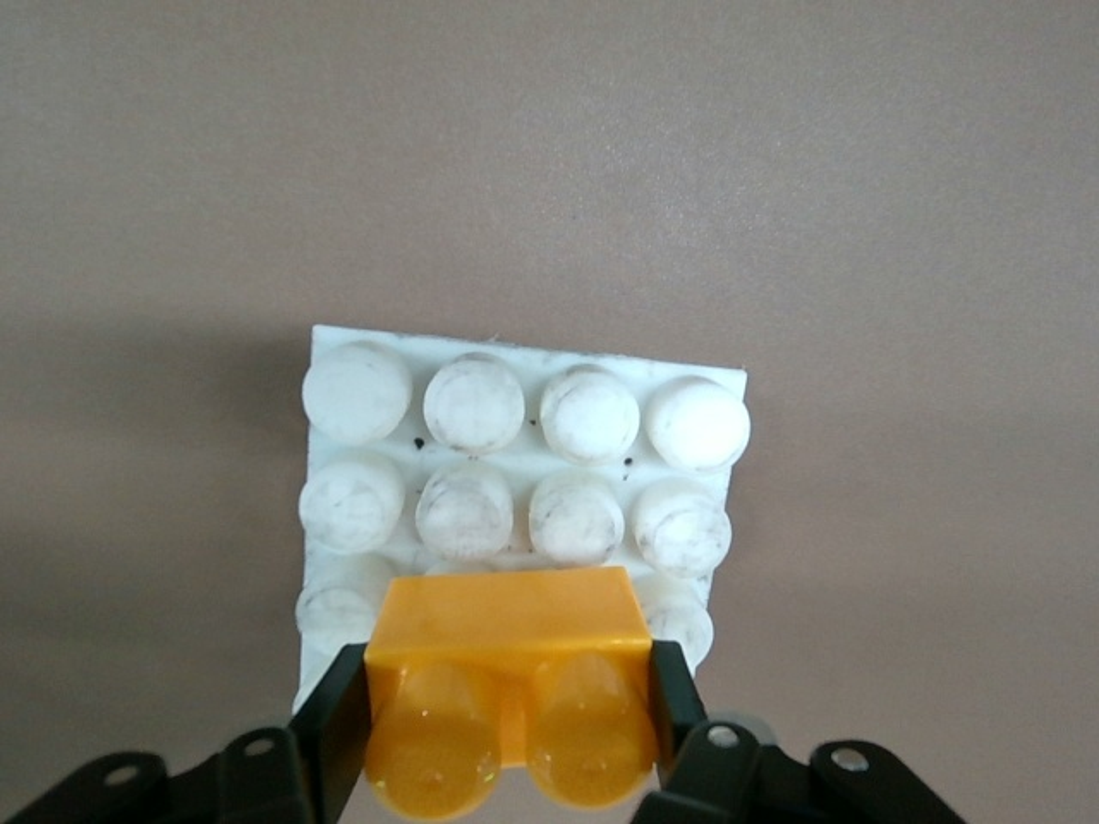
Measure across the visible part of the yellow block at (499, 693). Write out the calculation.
True size ≈ 5.8 cm
Edge pixels: (371, 700), (646, 687)
Size in the image = √((646 - 371)² + (700 - 687)²) = 275 px
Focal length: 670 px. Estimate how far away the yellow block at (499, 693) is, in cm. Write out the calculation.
Depth = focal length × true size / size in the image = 670 × 5.8 / 275 = 14.1 cm
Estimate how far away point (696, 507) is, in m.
0.191
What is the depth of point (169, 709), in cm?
21.6
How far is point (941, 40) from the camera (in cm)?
18.8
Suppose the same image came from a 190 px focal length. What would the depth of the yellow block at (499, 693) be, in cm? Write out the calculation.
Depth = focal length × true size / size in the image = 190 × 5.8 / 275 = 4.0 cm
